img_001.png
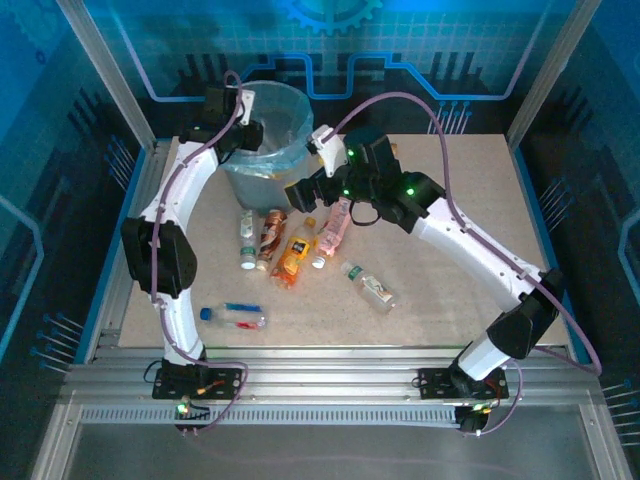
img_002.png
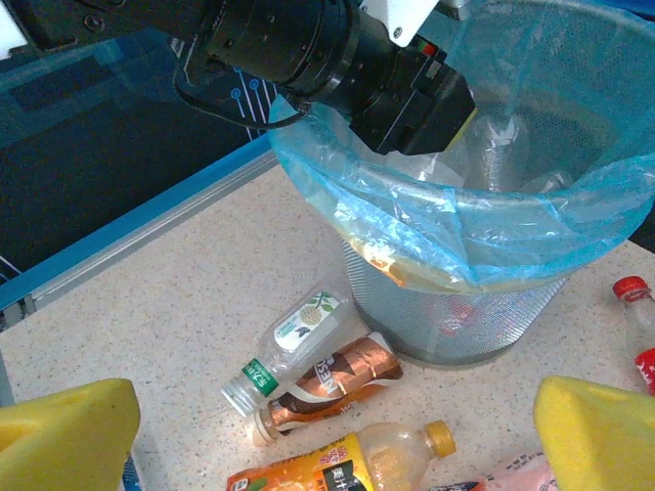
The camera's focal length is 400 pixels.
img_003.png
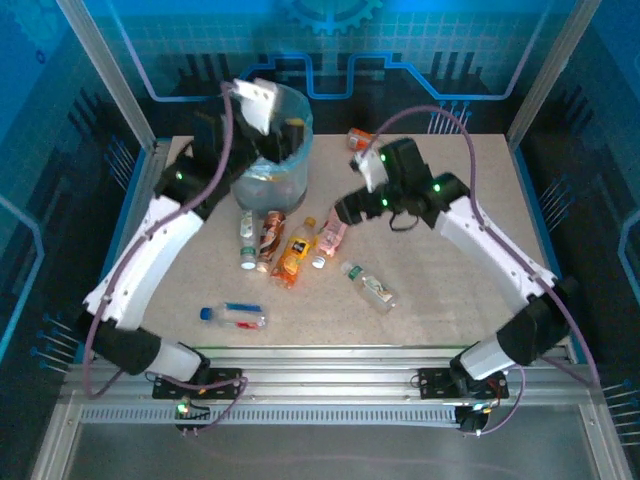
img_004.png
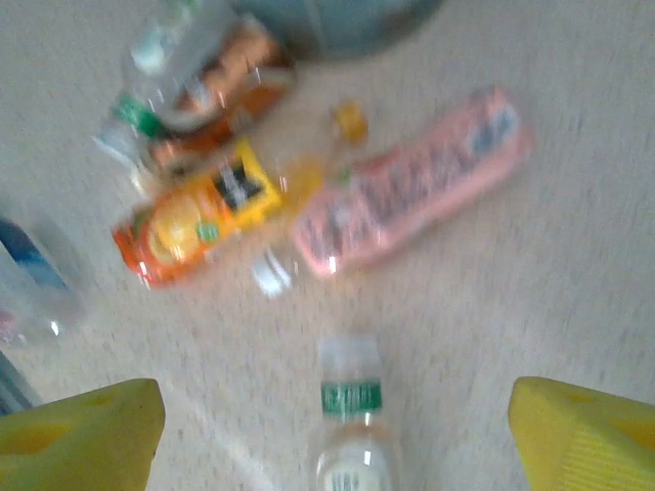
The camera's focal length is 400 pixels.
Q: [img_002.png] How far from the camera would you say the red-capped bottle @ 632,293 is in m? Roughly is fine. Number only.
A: 0.42
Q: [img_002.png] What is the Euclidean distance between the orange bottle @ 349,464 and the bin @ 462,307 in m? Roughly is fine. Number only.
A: 0.16
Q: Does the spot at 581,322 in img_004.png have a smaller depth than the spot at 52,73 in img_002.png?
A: Yes
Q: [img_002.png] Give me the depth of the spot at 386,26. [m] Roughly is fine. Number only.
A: 0.24
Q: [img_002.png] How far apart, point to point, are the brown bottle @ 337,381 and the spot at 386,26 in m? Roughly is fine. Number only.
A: 0.30
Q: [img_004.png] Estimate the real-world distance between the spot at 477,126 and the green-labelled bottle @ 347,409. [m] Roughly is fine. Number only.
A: 0.20
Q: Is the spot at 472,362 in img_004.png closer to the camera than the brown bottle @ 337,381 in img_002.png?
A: Yes
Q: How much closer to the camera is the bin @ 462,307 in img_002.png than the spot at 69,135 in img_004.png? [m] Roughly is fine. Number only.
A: 0.07
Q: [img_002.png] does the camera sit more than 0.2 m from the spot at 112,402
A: No
